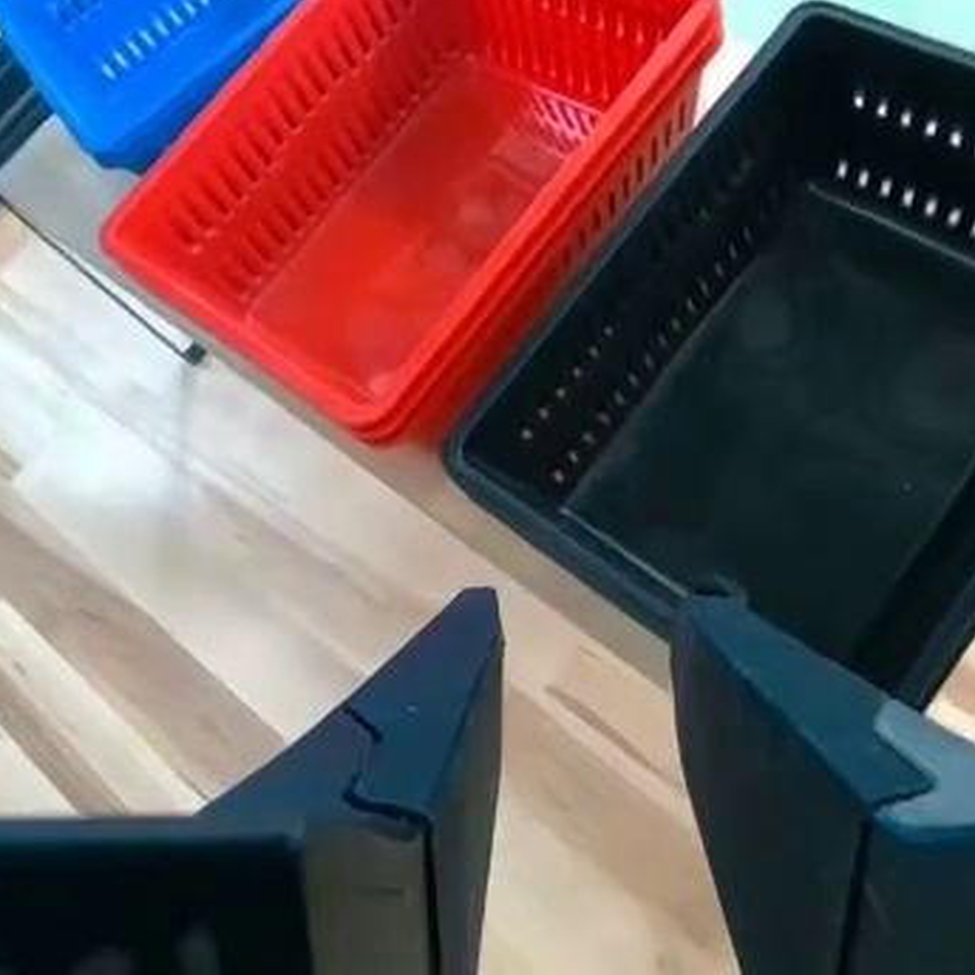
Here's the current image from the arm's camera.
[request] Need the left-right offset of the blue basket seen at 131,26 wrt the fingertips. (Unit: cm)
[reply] left by 17.0 cm
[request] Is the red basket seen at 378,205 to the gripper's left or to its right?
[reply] left
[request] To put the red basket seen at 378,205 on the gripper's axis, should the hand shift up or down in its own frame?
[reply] up
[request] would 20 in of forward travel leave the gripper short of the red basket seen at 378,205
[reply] no
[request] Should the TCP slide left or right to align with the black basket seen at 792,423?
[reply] right
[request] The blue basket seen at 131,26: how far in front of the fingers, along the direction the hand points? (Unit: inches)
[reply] 13.1 in
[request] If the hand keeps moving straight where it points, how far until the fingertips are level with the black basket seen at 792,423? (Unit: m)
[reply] 0.146 m
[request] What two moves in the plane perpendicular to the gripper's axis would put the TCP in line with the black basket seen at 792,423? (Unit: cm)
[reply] right by 6.9 cm, then down by 2.2 cm
